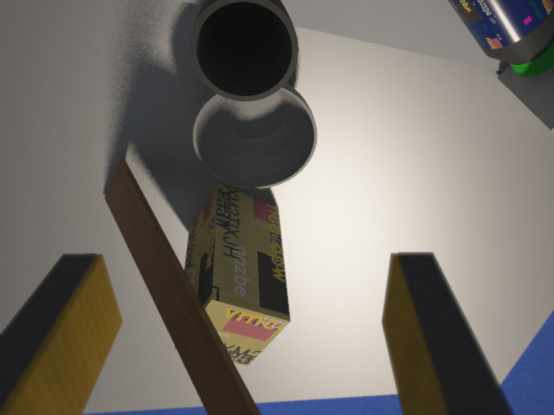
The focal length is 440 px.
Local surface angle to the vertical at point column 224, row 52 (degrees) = 6
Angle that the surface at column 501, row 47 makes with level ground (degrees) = 44
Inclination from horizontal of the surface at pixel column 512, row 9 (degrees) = 5
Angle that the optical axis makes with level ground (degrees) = 49
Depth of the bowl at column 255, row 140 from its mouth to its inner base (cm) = 4.0
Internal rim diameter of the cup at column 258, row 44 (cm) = 4.9
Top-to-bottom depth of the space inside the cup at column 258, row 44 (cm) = 7.8
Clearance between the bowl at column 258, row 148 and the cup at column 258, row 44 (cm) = 0.9
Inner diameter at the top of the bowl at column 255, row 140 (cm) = 8.3
